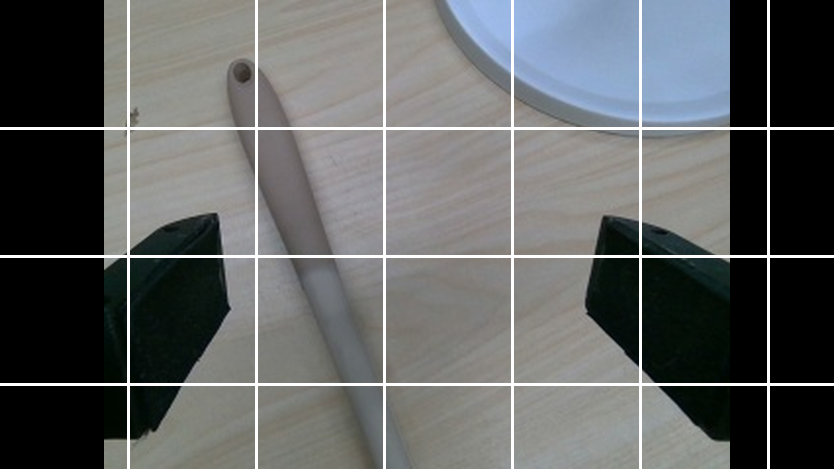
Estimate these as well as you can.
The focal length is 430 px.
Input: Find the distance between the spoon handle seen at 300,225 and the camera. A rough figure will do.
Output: 0.17 m
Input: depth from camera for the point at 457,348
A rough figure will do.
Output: 0.18 m
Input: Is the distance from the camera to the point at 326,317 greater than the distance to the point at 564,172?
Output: nope
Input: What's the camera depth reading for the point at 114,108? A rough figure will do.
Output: 0.20 m
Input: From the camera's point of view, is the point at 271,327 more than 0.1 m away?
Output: yep
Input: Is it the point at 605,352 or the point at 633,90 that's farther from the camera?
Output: the point at 633,90
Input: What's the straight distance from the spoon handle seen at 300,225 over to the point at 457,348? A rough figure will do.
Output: 0.08 m
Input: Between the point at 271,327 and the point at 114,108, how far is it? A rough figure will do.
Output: 0.14 m
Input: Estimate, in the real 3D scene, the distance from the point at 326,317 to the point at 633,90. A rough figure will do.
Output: 0.18 m
